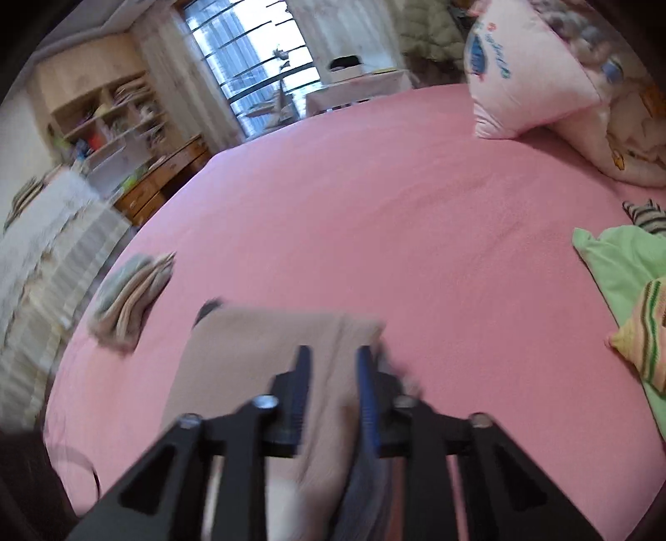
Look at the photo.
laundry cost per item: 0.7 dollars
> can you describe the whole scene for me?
it's a bedroom seen from above a bed with a pink cover, with folded fabric, pillows and some clothes or cloths lying on it. a black two-jaw gripper reaches in from the bottom. in the background there's a window with curtains, a wooden desk with shelves, and something draped in a checked cover on the left.
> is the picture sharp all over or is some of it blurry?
some of it is blurry, especially the gripper and the area near it.
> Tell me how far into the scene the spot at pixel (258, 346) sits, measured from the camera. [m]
About 0.199 m.
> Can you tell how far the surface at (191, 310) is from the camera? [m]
About 0.363 m.
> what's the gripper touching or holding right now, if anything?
can't tell for sure, but its jaws are open over some folded beige fabric
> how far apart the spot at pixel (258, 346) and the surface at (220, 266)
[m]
About 0.266 m.
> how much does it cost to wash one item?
0.7 dollars
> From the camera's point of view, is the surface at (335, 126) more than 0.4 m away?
Yep.
